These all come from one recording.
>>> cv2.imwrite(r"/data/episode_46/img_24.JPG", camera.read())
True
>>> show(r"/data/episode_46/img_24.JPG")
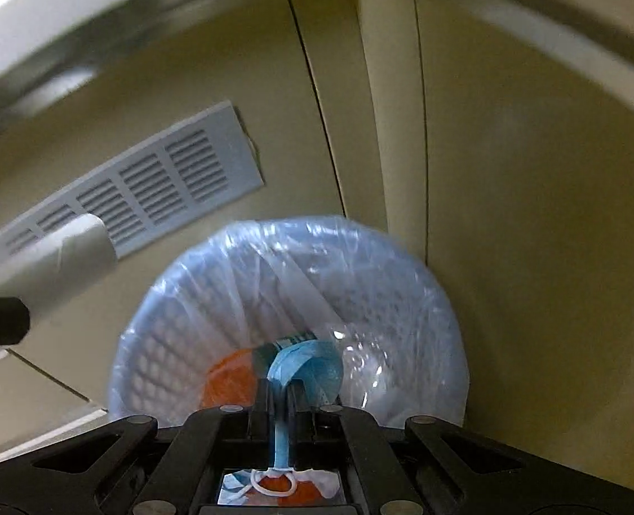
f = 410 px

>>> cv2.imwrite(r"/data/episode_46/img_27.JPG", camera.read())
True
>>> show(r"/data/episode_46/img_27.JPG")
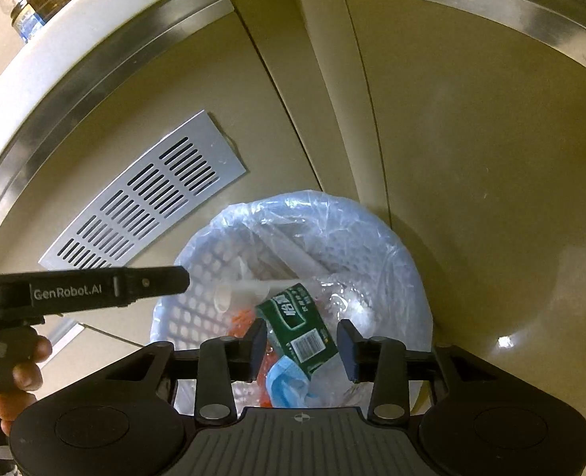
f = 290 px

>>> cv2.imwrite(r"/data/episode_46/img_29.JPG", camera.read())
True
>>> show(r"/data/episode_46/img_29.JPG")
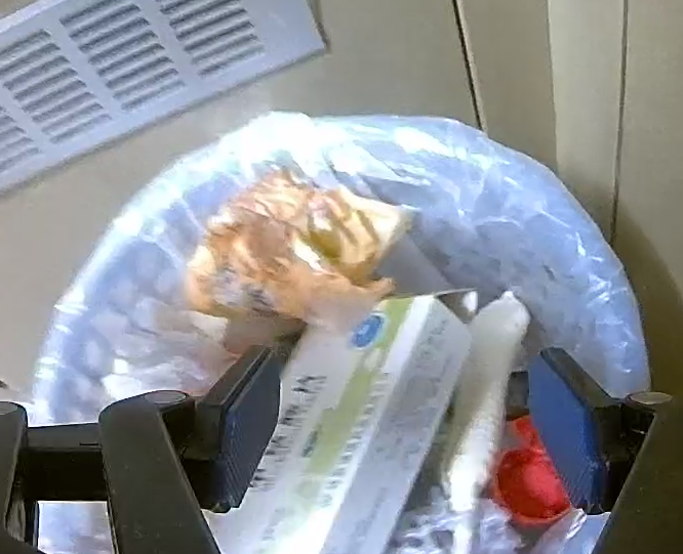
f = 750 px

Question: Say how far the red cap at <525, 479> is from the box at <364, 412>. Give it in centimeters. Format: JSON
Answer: {"estimate_cm": 7.1}

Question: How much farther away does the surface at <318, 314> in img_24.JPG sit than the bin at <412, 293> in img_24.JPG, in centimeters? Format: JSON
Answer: {"estimate_cm": 7.4}

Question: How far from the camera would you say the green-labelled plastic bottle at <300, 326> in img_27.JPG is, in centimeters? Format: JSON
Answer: {"estimate_cm": 27.3}

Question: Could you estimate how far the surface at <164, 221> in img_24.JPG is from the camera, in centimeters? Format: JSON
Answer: {"estimate_cm": 31.8}

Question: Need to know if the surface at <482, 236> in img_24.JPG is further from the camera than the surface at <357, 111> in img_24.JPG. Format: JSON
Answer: {"estimate": false}

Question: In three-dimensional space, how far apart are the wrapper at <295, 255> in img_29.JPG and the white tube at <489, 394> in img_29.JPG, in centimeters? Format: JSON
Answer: {"estimate_cm": 9.5}

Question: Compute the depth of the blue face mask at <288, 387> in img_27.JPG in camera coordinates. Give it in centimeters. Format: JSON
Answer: {"estimate_cm": 22.6}

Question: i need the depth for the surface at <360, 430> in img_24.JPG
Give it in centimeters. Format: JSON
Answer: {"estimate_cm": 8.6}

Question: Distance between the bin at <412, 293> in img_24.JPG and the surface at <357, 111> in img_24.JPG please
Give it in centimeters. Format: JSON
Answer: {"estimate_cm": 14.7}

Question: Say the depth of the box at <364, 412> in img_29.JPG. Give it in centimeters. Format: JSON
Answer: {"estimate_cm": 27.4}

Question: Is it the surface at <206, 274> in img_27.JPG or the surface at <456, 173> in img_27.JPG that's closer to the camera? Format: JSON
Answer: {"estimate": "surface at <456, 173> in img_27.JPG"}

